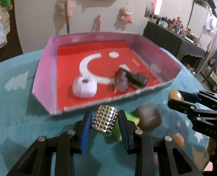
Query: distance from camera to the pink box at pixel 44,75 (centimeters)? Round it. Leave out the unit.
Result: 15
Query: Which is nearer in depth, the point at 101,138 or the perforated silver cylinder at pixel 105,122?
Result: perforated silver cylinder at pixel 105,122
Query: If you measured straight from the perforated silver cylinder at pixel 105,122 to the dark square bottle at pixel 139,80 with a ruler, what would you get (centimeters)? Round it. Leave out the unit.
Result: 15
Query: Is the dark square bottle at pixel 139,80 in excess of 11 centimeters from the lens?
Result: yes
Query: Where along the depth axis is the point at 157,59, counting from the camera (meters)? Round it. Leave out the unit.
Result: 0.28
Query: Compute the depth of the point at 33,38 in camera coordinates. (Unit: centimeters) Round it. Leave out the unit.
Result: 87
